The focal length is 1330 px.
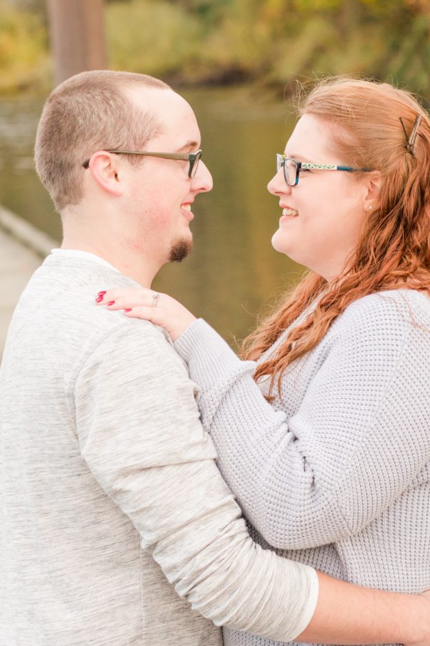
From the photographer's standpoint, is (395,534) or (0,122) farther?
(0,122)

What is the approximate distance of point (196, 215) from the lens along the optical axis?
19.1 m

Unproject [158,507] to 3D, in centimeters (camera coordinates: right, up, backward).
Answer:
(-8, -25, -184)

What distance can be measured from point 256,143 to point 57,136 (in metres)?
27.8

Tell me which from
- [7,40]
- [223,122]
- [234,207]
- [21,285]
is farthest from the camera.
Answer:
[7,40]

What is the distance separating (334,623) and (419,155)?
0.76 m

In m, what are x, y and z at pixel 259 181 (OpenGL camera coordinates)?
(0.75, 2.38, -22.26)

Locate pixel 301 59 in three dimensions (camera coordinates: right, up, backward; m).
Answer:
(2.80, 8.49, -42.47)

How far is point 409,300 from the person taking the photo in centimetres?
201

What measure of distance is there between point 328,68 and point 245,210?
21.8 m

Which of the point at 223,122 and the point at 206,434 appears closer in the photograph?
the point at 206,434

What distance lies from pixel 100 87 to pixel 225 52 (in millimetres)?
45766

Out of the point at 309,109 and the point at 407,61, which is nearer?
the point at 309,109

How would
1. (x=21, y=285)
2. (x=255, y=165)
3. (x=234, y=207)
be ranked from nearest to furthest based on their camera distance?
(x=21, y=285), (x=234, y=207), (x=255, y=165)

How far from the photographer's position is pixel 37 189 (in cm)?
2338

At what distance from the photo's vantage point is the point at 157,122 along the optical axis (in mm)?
2047

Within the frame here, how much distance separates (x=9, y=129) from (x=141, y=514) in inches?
1450

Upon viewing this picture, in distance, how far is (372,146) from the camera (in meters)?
2.13

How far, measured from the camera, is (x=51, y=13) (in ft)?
32.5

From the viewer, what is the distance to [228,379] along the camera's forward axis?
6.38 feet

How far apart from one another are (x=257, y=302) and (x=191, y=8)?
122 feet

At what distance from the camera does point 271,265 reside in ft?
46.4

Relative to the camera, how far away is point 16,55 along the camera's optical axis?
51.3 metres
